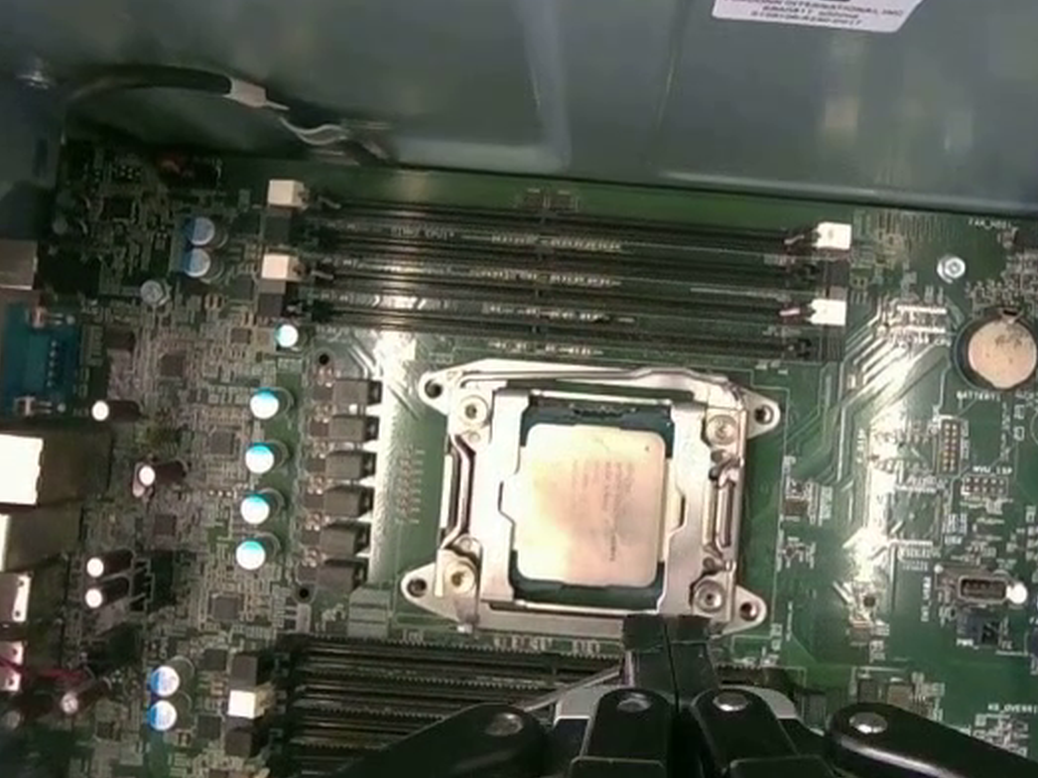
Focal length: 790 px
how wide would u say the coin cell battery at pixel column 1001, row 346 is The coin cell battery at pixel column 1001, row 346: about 2.3 centimetres.
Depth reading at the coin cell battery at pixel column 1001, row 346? 22.2 centimetres or so.
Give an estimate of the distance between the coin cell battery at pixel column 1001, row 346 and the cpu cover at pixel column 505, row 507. 14.6 centimetres or so.
